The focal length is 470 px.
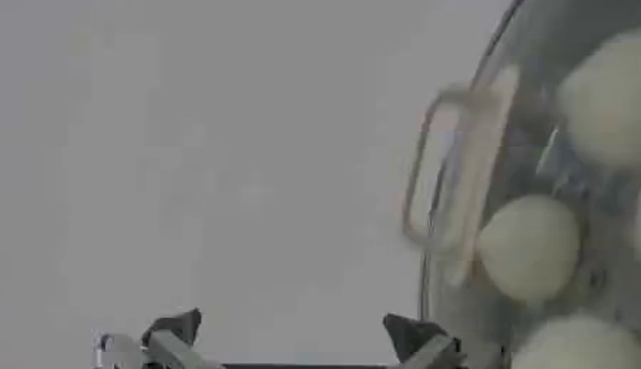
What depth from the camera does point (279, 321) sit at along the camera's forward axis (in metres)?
0.599

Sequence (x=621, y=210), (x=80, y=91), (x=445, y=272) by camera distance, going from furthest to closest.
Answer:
(x=80, y=91)
(x=445, y=272)
(x=621, y=210)

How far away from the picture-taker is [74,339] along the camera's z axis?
1.907 ft

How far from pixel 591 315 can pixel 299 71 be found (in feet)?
1.338

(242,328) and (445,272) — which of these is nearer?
(445,272)

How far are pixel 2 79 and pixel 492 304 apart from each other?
60.4 cm

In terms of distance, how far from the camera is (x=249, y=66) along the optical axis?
1.903ft

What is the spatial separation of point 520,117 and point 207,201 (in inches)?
14.56

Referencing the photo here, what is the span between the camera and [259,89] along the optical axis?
582mm

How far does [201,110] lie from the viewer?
1.896ft

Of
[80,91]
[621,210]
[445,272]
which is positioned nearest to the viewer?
[621,210]

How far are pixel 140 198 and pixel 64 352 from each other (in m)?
0.232

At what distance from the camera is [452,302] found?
367mm

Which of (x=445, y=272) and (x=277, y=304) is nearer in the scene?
(x=445, y=272)

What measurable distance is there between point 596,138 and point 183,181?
0.440m

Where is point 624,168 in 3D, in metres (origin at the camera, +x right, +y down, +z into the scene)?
(0.180, -0.009, 0.300)

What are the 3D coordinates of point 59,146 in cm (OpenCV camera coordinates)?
(-33.1, -4.9, 56.4)

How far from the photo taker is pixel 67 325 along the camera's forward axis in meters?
0.580

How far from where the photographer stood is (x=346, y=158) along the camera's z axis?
0.598 m

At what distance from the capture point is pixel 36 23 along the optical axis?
555 mm

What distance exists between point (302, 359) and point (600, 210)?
1.345ft

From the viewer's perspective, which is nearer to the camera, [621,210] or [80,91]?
[621,210]

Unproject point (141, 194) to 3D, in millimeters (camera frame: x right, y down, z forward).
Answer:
(-228, 13, 578)
